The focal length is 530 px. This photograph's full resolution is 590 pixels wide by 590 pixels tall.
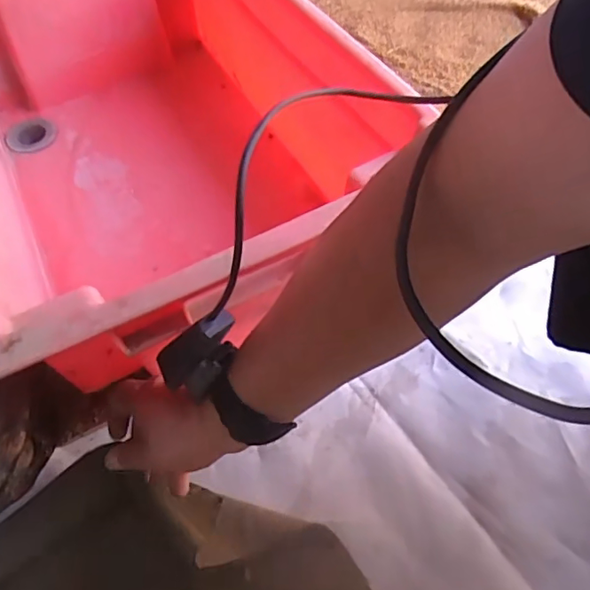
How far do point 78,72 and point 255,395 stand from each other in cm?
57.5

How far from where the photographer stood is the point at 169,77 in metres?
0.742

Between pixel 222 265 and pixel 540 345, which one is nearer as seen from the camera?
pixel 222 265

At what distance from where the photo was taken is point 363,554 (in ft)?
1.499

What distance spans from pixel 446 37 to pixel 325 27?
40.2 centimetres

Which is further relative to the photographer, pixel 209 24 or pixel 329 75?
pixel 209 24

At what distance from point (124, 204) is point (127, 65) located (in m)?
0.229

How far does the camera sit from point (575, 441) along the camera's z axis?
49.4 centimetres

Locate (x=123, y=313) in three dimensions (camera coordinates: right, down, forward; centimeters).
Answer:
(-11.2, 1.2, 34.1)

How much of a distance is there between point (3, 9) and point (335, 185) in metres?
0.470

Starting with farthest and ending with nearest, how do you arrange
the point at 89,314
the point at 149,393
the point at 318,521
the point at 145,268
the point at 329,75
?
1. the point at 145,268
2. the point at 329,75
3. the point at 318,521
4. the point at 149,393
5. the point at 89,314

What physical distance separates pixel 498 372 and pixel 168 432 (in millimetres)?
329

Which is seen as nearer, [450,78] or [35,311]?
[35,311]

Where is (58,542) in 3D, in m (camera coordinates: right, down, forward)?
(-0.199, 0.207, 0.442)

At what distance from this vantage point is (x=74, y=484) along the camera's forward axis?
0.456 m

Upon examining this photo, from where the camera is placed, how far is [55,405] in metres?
0.544

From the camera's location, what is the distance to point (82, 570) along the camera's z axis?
43.6cm

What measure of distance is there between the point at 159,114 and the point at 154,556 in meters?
0.538

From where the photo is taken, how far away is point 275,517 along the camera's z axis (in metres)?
0.462

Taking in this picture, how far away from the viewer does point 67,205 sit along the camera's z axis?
64.2 centimetres

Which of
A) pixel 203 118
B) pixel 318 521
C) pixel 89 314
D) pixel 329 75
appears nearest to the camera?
pixel 89 314

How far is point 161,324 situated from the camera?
391 mm

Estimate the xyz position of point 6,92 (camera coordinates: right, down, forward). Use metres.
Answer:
(-0.403, -0.283, 0.708)
